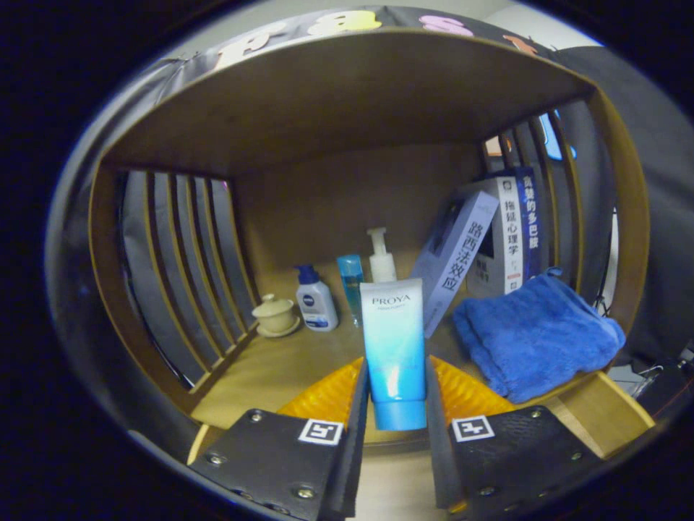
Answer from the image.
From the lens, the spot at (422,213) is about 444 millimetres away.
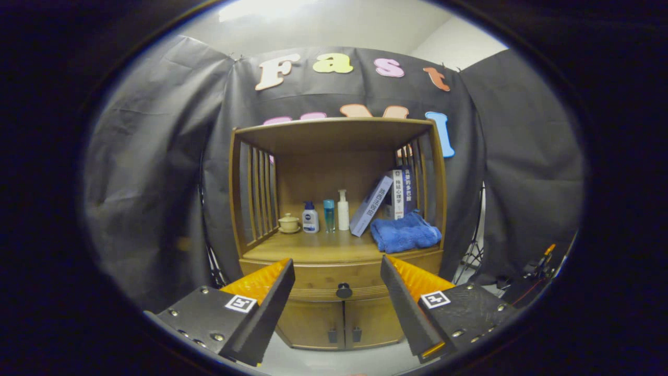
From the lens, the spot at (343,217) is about 682 millimetres away.
